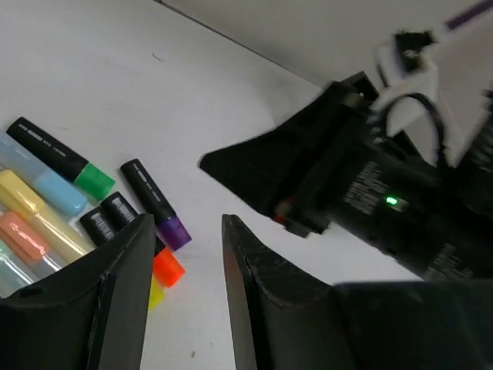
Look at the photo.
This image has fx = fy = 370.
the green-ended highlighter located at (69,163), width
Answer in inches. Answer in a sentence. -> The physical width of the green-ended highlighter located at (69,163) comes out to 0.9 inches.
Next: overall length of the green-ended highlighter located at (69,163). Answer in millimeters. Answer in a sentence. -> Judging from the image, the green-ended highlighter located at (69,163) is about 104 millimeters long.
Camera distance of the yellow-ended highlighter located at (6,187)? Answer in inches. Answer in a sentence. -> Measured from the camera, the yellow-ended highlighter located at (6,187) is 11.5 inches away.
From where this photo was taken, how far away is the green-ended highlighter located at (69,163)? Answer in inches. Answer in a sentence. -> The range from the camera to the green-ended highlighter located at (69,163) is 13.2 inches.
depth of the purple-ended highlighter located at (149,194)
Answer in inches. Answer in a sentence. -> Seen from the camera, the purple-ended highlighter located at (149,194) lies at a depth of 14.8 inches.
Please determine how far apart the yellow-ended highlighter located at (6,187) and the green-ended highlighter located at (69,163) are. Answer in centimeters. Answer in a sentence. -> The vector from the yellow-ended highlighter located at (6,187) to the green-ended highlighter located at (69,163) has a length of 6.0 centimeters.
